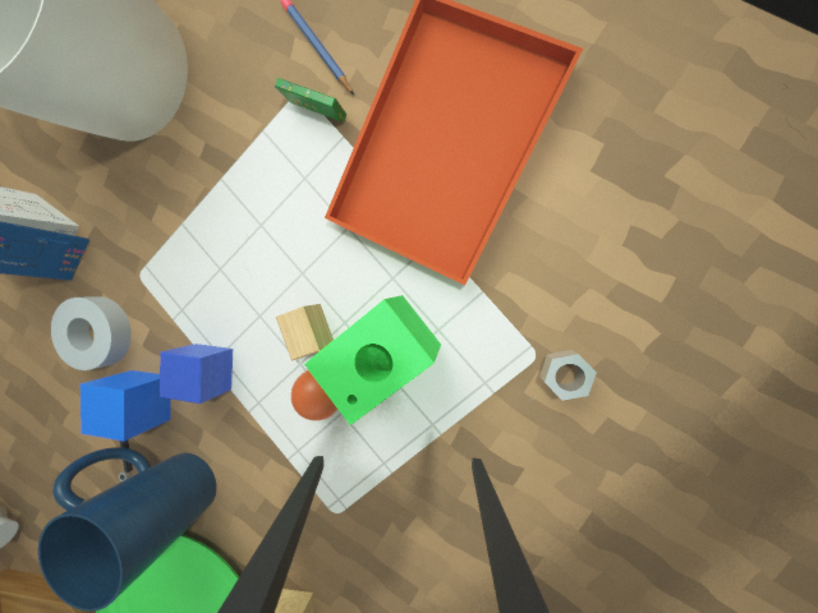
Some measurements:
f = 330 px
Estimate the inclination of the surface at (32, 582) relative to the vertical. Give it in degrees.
Roughly 0°

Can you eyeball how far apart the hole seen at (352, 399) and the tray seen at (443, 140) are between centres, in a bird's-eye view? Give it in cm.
Roughly 19 centimetres

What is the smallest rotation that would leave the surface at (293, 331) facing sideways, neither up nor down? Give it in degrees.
Roughly 90°

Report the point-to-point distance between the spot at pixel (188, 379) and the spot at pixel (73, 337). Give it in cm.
Roughly 16 centimetres

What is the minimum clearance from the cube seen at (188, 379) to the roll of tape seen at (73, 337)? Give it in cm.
Roughly 8 centimetres

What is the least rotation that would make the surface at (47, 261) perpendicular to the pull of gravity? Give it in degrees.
Roughly 77°

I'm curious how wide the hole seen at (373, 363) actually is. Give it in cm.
Roughly 3 centimetres

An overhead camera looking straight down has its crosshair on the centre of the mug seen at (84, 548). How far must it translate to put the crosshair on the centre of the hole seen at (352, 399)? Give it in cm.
Roughly 23 centimetres

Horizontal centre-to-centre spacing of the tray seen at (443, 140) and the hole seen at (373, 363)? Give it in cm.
Roughly 16 centimetres

